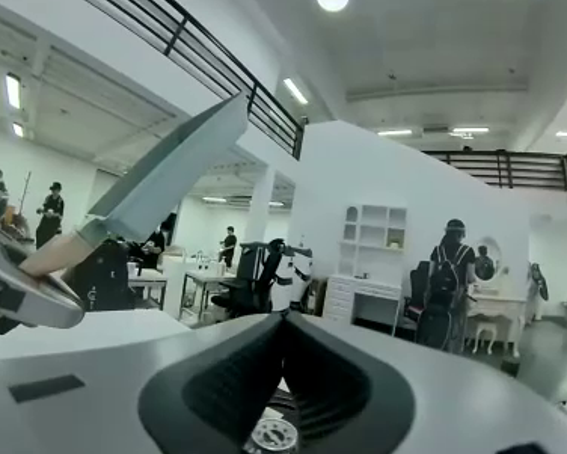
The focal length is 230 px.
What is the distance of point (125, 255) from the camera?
128.5 cm

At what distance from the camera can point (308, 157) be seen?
4.185m

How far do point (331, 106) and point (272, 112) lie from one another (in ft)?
8.142

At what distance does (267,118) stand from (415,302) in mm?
3850

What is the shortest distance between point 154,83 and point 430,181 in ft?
13.085

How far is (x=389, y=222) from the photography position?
3.210 meters

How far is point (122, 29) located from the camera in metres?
1.653

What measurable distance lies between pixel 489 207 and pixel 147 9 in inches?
214.63

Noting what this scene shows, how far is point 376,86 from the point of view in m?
5.582

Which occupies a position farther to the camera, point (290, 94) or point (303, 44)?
point (290, 94)

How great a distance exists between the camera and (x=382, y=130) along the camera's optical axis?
23.178 feet

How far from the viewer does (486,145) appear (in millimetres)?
5813

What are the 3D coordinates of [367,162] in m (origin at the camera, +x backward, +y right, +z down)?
(-3.562, 1.412, -1.078)

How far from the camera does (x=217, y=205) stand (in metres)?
7.092

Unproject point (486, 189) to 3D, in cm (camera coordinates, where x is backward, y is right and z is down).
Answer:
(-265.7, 303.1, -49.5)

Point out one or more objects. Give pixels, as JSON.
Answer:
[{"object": "burner", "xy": [270, 436]}, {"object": "pan", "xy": [169, 184]}]

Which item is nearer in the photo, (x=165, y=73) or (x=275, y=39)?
(x=165, y=73)

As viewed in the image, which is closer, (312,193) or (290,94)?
(312,193)
